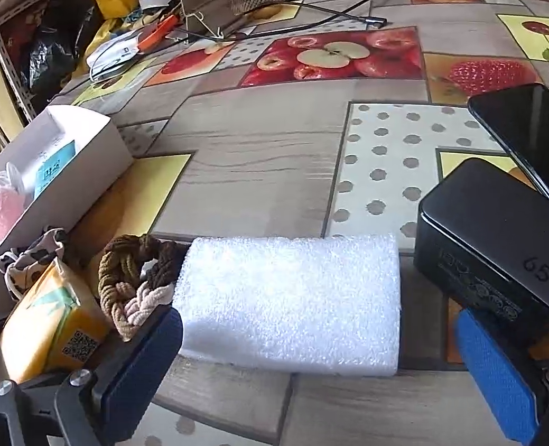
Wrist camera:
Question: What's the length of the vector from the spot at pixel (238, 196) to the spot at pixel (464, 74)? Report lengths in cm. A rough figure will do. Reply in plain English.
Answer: As the crow flies, the spot at pixel (238, 196) to the spot at pixel (464, 74) is 19 cm.

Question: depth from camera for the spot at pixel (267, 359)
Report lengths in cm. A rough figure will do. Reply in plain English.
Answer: Seen from the camera, the spot at pixel (267, 359) lies at a depth of 11 cm.

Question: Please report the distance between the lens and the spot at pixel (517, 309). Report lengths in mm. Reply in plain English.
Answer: Looking through the camera, the spot at pixel (517, 309) is about 79 mm away.

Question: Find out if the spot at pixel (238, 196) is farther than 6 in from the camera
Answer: Yes.

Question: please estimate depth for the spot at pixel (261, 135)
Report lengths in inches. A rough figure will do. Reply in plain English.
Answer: From the lens, the spot at pixel (261, 135) is about 8 in away.

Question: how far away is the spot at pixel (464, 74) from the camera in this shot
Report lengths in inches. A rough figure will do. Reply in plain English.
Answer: Along the camera's viewing axis, the spot at pixel (464, 74) is 8 in out.

